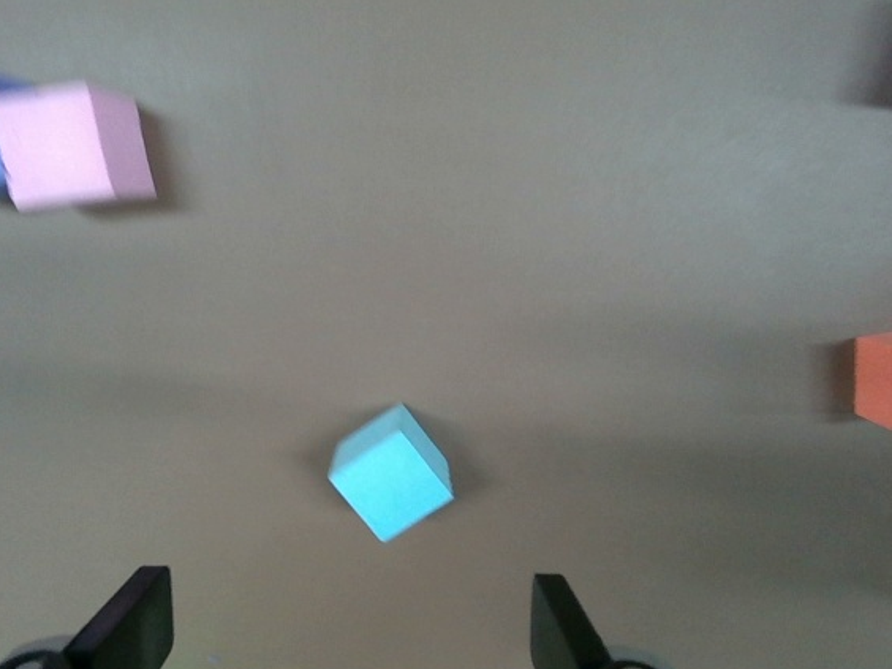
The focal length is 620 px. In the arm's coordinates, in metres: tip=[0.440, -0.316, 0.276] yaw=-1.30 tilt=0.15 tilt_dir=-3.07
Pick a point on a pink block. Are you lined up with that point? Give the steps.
Pink block: at (67, 138)
Going straight down, the gripper lands at: (387, 362)
Offset right in the picture ≈ -0.179 m
Offset up in the picture ≈ 0.150 m
Picture right, in the arm's axes = (cos(yaw), sin(yaw)) = (cos(-1.30), sin(-1.30)) = (0.267, -0.964)
Picture up, in the arm's axes = (-sin(yaw), cos(yaw)) = (0.964, 0.267)
Move = offset right · picture right + offset up · picture up = -0.179 · (0.267, -0.964) + 0.150 · (0.964, 0.267) = (0.097, 0.213) m
Goal = tip + move = (0.440, -0.316) + (0.097, 0.213) = (0.537, -0.103) m
Length of the move = √(0.097² + 0.213²) = 0.234 m
Lined up (within 0.02 m)? 0.234 ≥ 0.02, so no
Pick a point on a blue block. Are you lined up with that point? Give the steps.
Blue block: at (391, 473)
Going straight down, the gripper lands at: (387, 362)
Offset right in the picture ≈ 0.003 m
Offset up in the picture ≈ -0.059 m
Picture right, in the arm's axes = (cos(yaw), sin(yaw)) = (cos(-1.30), sin(-1.30)) = (0.267, -0.964)
Picture up, in the arm's axes = (-sin(yaw), cos(yaw)) = (0.964, 0.267)
Move = offset right · picture right + offset up · picture up = 0.003 · (0.267, -0.964) + (-0.059) · (0.964, 0.267) = (-0.056, -0.019) m
Goal = tip + move = (0.440, -0.316) + (-0.056, -0.019) = (0.384, -0.335) m
Length of the move = √((-0.056)² + (-0.019)²) = 0.059 m
Lined up (within 0.02 m)? 0.059 ≥ 0.02, so no
